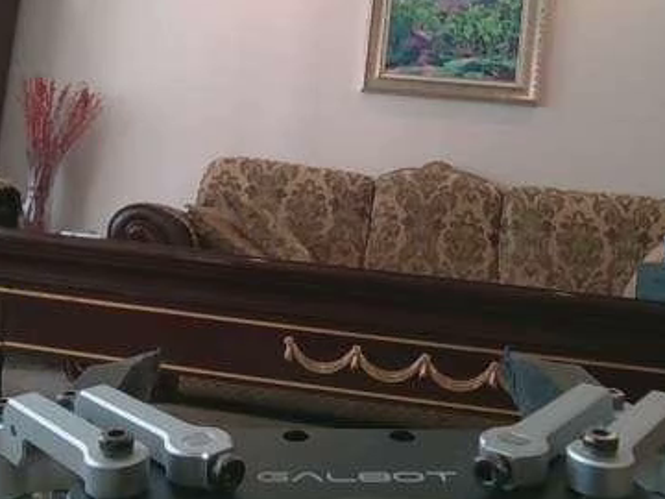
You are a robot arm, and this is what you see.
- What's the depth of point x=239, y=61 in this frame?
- approx. 3.40 metres
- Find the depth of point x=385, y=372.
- approx. 1.17 metres
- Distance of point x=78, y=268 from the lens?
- approx. 1.21 metres
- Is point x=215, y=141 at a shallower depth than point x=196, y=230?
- no
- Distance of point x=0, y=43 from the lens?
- approx. 3.40 metres
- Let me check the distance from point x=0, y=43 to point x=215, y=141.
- approx. 1.18 metres
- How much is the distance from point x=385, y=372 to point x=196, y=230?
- approx. 1.50 metres
